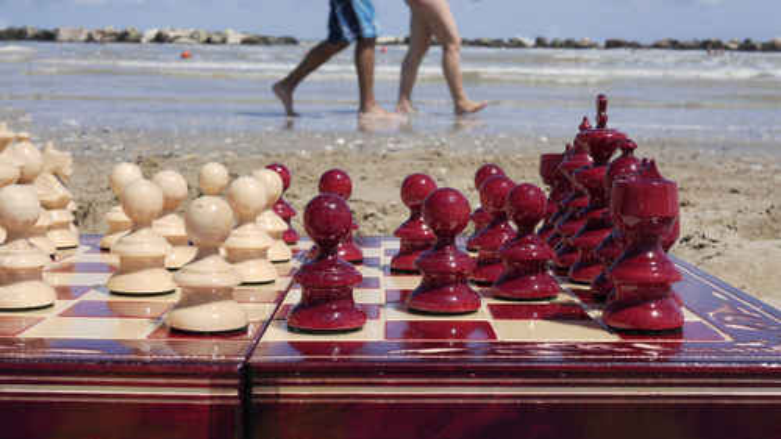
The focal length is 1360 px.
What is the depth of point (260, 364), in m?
0.484
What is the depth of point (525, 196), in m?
0.594
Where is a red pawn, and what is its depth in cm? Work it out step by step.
Position in the image: (327, 272)
Edge pixels: (325, 330), (328, 194)
Size in pixels = sqrt((328 - 325)^2 + (330 - 194)^2) = 136 px
Actual size ≈ 5.3 cm
Depth = focal length * actual size / size in pixels = 1360 * 5.3 / 136 = 53.0 cm
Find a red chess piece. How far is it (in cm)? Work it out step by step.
Position in the image: (595, 196)
Edge pixels: (584, 281), (605, 97)
Size in pixels = sqrt((605 - 584)^2 + (281 - 97)^2) = 185 px
Actual size ≈ 8.5 cm
Depth = focal length * actual size / size in pixels = 1360 * 8.5 / 185 = 62.5 cm
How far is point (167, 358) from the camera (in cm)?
48.3
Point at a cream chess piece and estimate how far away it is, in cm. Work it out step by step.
Position in the image: (208, 274)
Edge pixels: (206, 331), (210, 196)
Size in pixels = sqrt((210 - 206)^2 + (331 - 196)^2) = 135 px
Actual size ≈ 5.3 cm
Depth = focal length * actual size / size in pixels = 1360 * 5.3 / 135 = 53.4 cm
